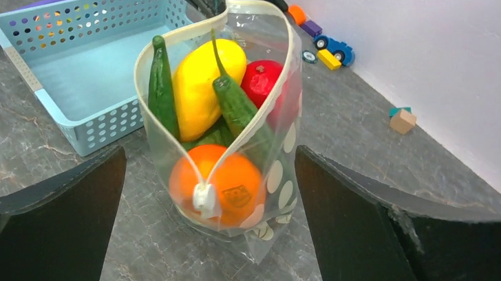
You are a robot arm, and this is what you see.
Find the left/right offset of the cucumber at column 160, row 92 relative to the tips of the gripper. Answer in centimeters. 4.2 cm to the left
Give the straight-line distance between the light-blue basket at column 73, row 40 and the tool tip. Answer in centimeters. about 41.8 cm
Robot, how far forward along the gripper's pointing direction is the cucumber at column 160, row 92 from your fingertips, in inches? about 3.5 in
